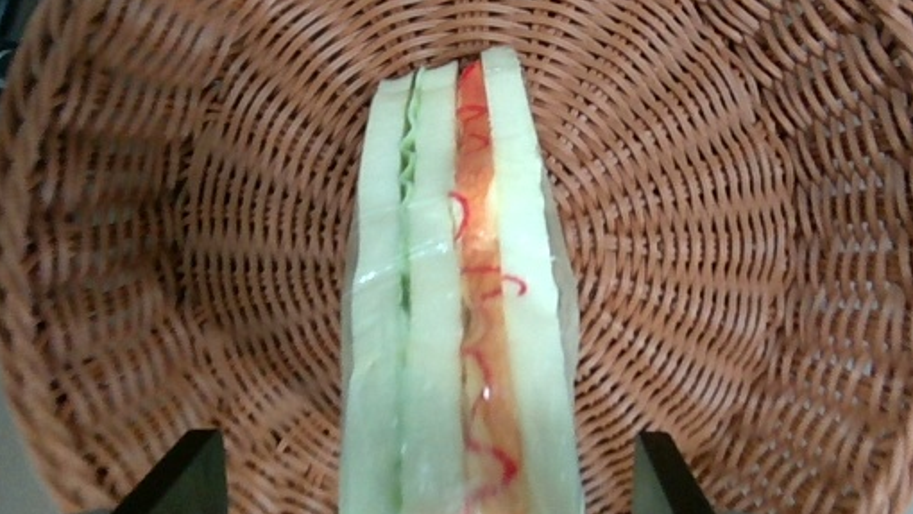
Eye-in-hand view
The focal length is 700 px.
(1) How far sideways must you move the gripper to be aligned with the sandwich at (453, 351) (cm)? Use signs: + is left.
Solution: -0.5
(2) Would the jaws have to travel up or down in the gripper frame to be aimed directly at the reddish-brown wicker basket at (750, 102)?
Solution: up
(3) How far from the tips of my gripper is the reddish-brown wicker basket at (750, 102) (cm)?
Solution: 15.9
